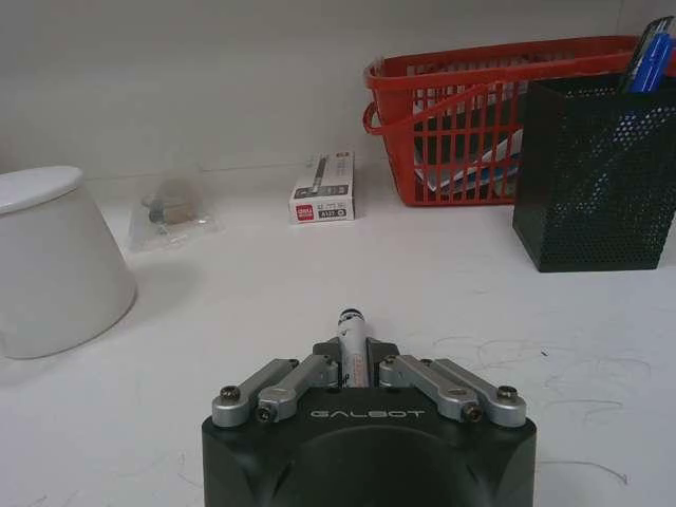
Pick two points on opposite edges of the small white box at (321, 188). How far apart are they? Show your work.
Physical size ≈ 5.9 cm
Edges: (294, 188), (353, 188)
Apparent size = 353 - 294 = 59 px
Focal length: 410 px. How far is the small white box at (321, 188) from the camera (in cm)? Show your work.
Depth = focal length * physical size / apparent size = 410 * 5.9 / 59 = 41.0 cm
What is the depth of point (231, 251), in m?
0.35
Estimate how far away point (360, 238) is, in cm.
34.1
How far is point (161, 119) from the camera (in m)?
0.54
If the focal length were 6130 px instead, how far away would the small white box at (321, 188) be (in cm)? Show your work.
Depth = focal length * physical size / apparent size = 6130 * 5.9 / 59 = 613.0 cm
